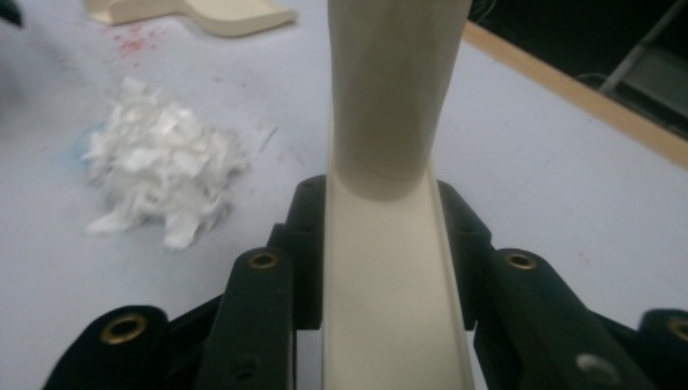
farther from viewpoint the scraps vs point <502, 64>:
point <502, 64>
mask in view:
false
